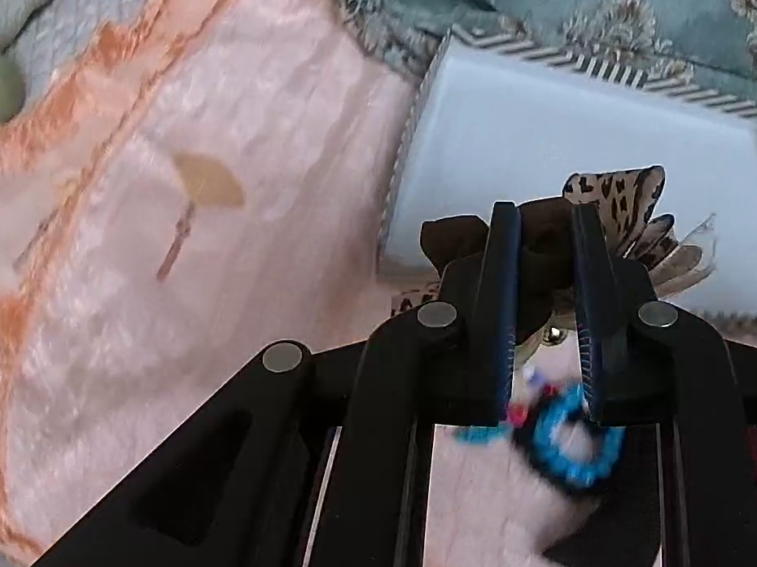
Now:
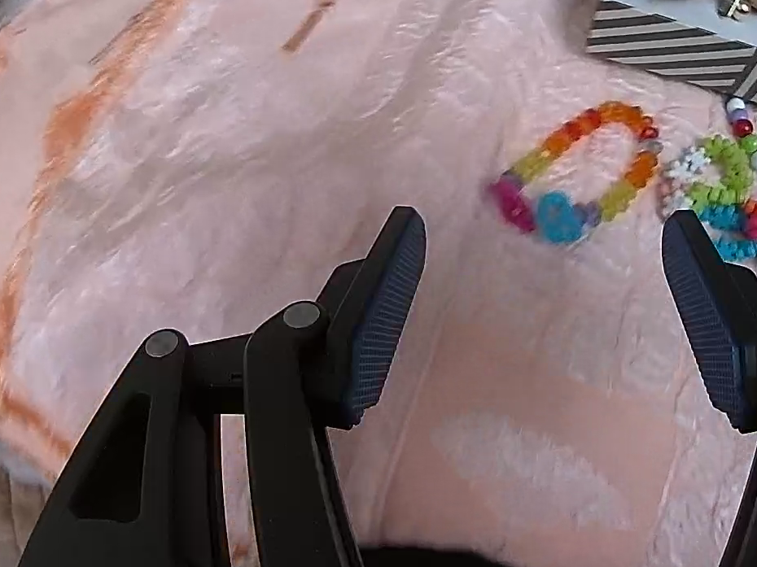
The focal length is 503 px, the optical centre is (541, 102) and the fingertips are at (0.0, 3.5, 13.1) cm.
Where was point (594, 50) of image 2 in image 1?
[384, 283]
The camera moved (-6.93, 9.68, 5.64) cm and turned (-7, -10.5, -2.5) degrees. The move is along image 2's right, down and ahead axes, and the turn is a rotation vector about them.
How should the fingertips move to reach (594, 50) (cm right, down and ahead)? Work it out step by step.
Same point in image 1: (384, 283)
Lens distortion: too large to triangulate
Depth by eye ≈ 24.5 cm
Right of the camera = (x - centre x) × depth / focal length = (594 - 541) × 24.5 / 503 = 2.6 cm
Down from the camera = (y - centre y) × depth / focal length = (50 - 102) × 24.5 / 503 = -2.5 cm
Offset = (right, down, depth) - fingertips = (2.6, -2.5, 24.5) - (0.0, 3.5, 13.1) = (2.6, -6.0, 11.4) cm
Between the fingers? no
